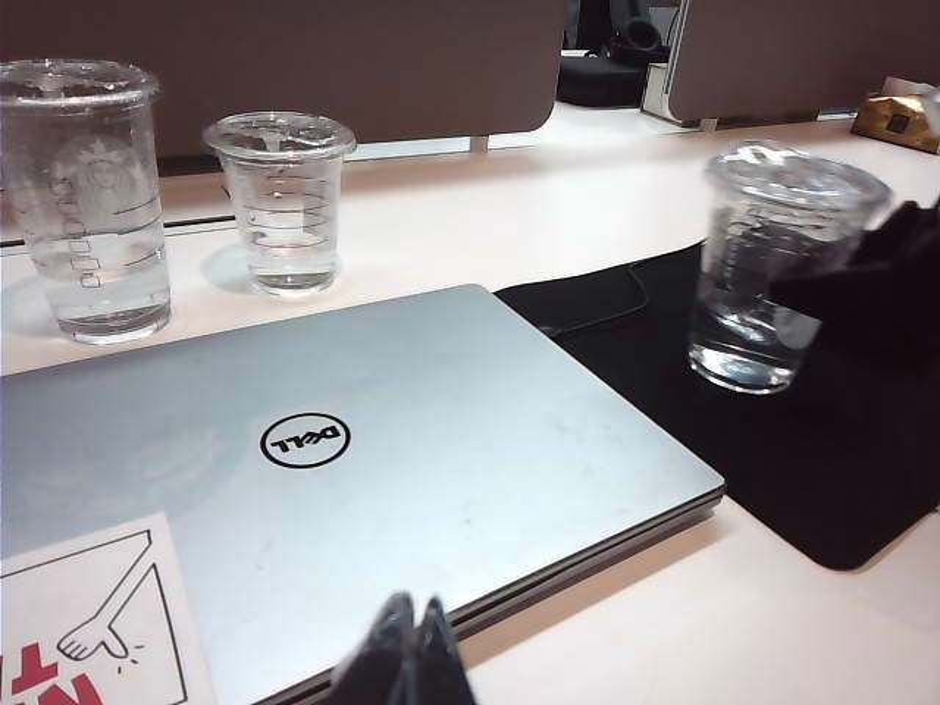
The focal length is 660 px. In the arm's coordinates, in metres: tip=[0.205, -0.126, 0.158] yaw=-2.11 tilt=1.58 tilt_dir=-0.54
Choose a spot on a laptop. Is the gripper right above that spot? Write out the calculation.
Laptop: at (334, 461)
Going straight down, the gripper lands: below the image
Offset right in the image: about -0.054 m
Offset up in the image: about 0.174 m
Image right, in the arm's axes = (cos(yaw), sin(yaw)) = (cos(-2.11), sin(-2.11)) = (-0.513, -0.858)
Image up, in the arm's axes = (-sin(yaw), cos(yaw)) = (0.858, -0.513)
Move = offset right * image right + offset up * image up = -0.054 * (-0.513, -0.858) + 0.174 * (0.858, -0.513) = (0.177, -0.043) m
Goal = tip + move = (0.205, -0.126) + (0.177, -0.043) = (0.382, -0.169) m
Length of the move = sqrt(0.177^2 + (-0.043)^2) = 0.182 m
Lined up (within 0.02 m)? 0.182 >= 0.02, so no
